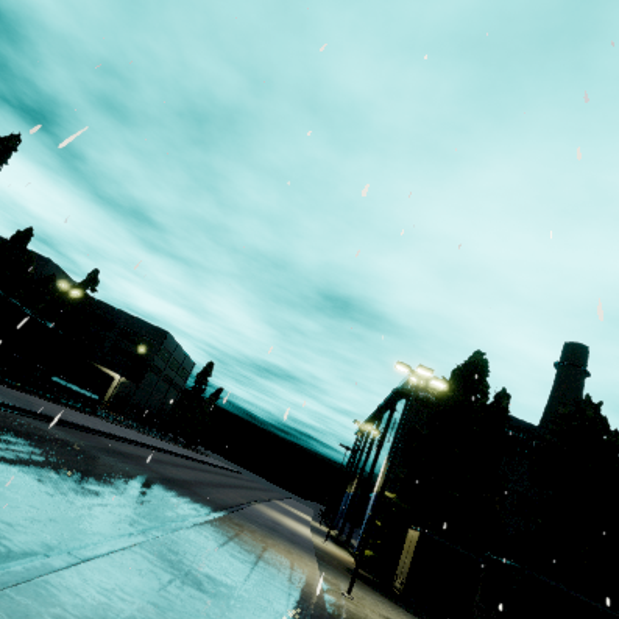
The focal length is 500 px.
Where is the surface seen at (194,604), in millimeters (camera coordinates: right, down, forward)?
(-2305, 5571, 10237)

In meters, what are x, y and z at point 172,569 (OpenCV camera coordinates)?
(-3.15, 5.70, 11.70)

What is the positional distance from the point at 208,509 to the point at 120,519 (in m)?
13.5

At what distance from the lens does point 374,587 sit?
31.5 meters

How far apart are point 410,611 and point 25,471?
73.2 ft

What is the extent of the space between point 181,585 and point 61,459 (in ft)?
35.7

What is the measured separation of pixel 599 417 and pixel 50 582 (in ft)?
121

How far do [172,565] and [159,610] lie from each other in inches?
130

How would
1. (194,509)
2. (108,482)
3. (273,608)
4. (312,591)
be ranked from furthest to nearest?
(194,509), (108,482), (312,591), (273,608)

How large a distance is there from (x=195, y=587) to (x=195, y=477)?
33527 mm

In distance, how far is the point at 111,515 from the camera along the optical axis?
48.9 ft

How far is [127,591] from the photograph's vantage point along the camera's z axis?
892 centimetres

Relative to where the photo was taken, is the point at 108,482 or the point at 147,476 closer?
the point at 108,482

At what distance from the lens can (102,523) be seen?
44.3 feet

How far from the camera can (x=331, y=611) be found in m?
18.3

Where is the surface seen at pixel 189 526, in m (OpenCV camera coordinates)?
(-4.27, 7.32, 17.94)

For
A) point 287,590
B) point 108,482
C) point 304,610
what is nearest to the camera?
point 304,610

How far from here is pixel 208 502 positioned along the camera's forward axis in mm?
30452

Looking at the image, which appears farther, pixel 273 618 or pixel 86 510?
pixel 86 510

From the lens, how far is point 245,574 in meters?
15.3

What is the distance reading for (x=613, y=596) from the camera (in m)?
31.3

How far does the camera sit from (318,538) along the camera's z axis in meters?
46.2

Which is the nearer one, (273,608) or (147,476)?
(273,608)
